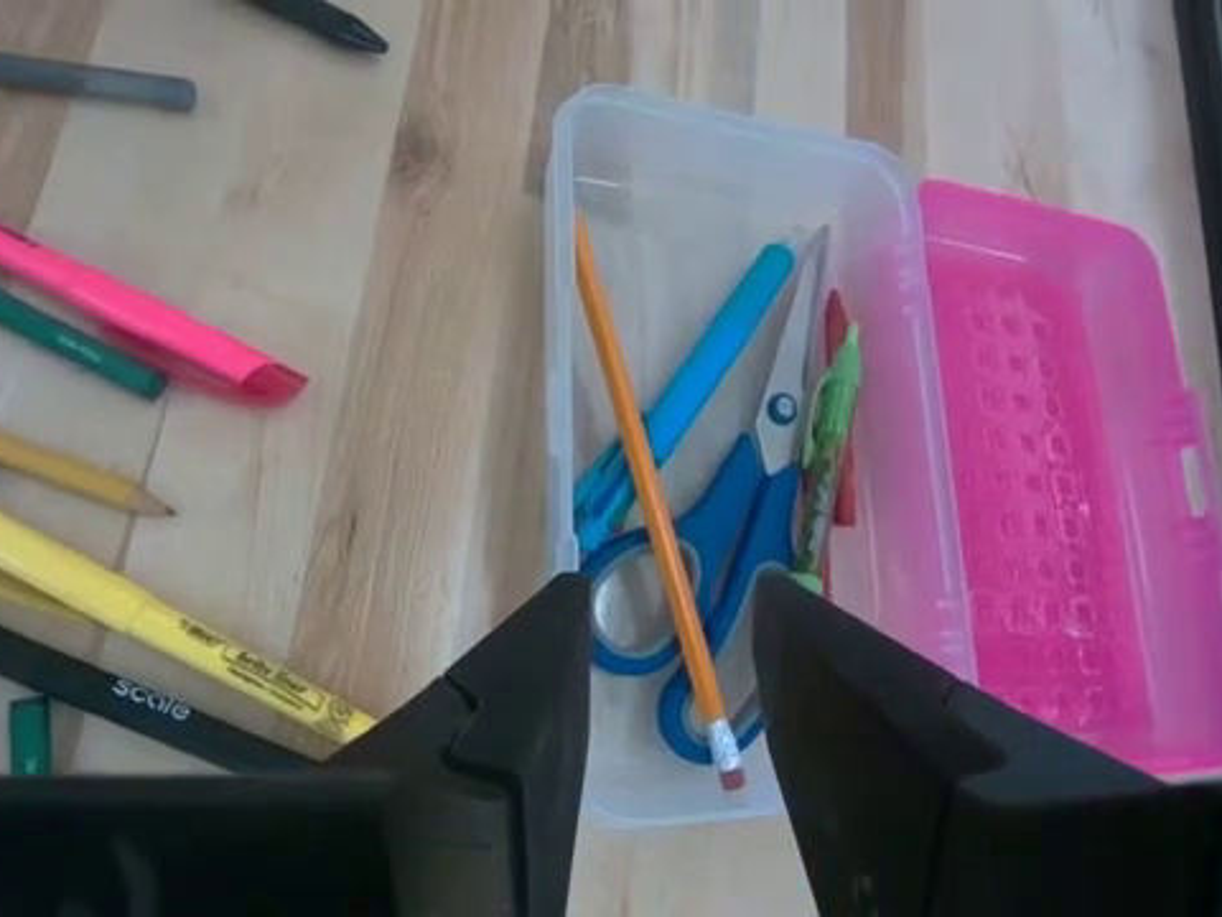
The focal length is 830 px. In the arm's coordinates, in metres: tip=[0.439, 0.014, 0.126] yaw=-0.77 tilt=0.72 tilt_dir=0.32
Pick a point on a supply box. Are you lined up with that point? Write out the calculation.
Supply box: pixel (721, 304)
Spot straight below the gripper: (450, 646)
Gap right in the picture ≈ 0.090 m
Gap up in the picture ≈ 0.120 m
Picture right, in the arm's axes = (cos(yaw), sin(yaw)) = (cos(-0.77), sin(-0.77)) = (0.718, -0.696)
Picture up, in the arm's axes = (-sin(yaw), cos(yaw)) = (0.696, 0.718)
Move = gap right × picture right + gap up × picture up = 0.090 × (0.718, -0.696) + 0.120 × (0.696, 0.718) = (0.148, 0.024) m
Goal = tip + move = (0.439, 0.014) + (0.148, 0.024) = (0.587, 0.038) m
Length of the move = √(0.148² + 0.024²) = 0.150 m
Lined up (within 0.02 m)? 0.150 ≥ 0.02, so no
